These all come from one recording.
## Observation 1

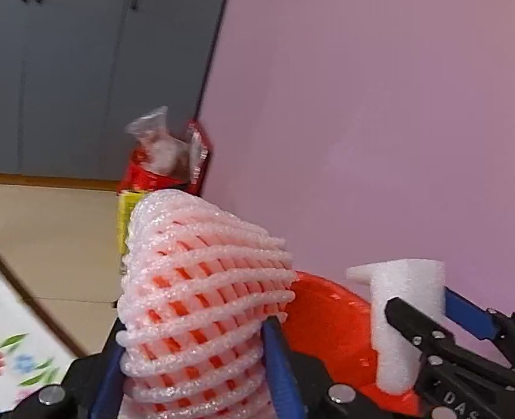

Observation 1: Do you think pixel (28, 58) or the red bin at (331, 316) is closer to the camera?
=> the red bin at (331, 316)
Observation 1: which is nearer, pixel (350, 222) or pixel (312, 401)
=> pixel (312, 401)
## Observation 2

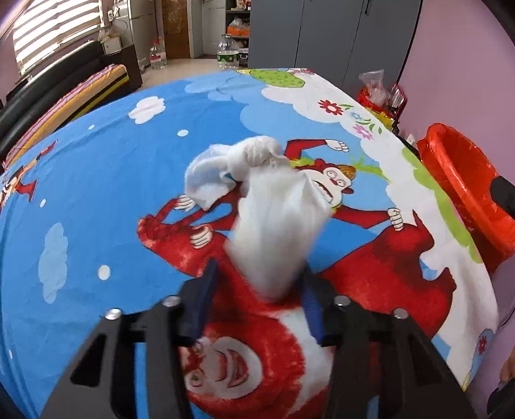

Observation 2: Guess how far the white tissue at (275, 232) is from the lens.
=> 9.2 centimetres
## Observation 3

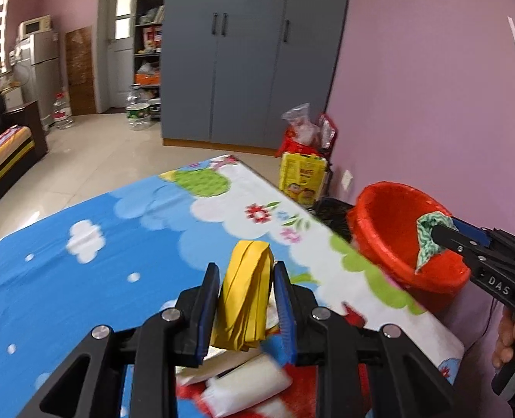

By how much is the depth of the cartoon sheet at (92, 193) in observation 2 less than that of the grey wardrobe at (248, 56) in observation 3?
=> 116.7 centimetres
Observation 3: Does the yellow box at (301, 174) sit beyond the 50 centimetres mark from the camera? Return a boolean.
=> true
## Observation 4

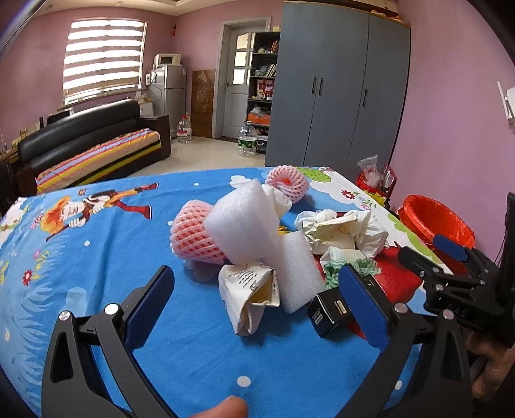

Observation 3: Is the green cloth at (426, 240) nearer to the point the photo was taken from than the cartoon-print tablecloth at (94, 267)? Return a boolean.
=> true
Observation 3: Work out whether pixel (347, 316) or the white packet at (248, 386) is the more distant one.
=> pixel (347, 316)
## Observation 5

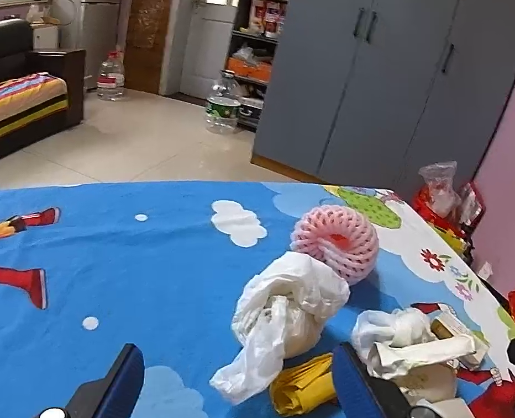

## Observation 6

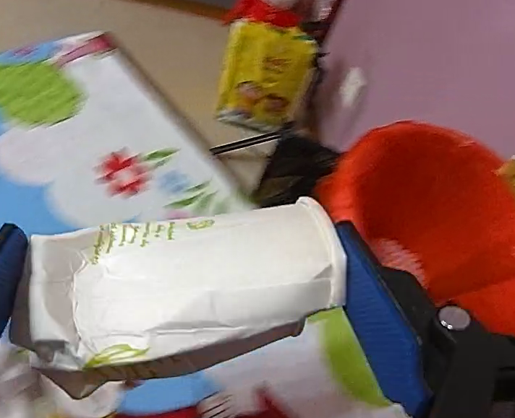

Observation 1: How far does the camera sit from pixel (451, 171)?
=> 40.0 centimetres
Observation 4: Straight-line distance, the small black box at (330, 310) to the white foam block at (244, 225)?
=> 11.9 centimetres
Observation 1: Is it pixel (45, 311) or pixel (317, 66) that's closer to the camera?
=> pixel (45, 311)
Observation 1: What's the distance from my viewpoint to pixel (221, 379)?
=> 9.6 centimetres
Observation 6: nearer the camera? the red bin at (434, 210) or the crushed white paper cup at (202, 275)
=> the crushed white paper cup
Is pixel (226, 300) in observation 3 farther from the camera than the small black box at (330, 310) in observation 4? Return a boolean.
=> false
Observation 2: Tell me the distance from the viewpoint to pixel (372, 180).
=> 17.6 centimetres
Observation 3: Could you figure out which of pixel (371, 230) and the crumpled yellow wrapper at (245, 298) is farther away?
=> pixel (371, 230)
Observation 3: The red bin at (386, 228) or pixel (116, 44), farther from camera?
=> pixel (116, 44)
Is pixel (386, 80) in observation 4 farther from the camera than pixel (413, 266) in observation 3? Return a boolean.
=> true
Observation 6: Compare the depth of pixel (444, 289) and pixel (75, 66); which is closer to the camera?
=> pixel (75, 66)
